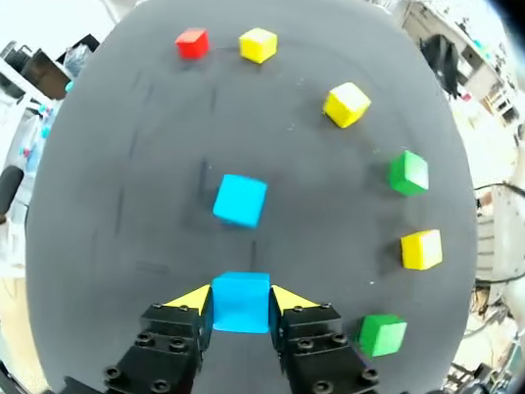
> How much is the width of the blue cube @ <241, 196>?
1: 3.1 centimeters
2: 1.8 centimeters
1
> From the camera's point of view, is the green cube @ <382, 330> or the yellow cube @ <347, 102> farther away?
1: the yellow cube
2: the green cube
1
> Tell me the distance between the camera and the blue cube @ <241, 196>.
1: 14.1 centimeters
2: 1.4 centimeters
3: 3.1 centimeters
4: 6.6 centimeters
1
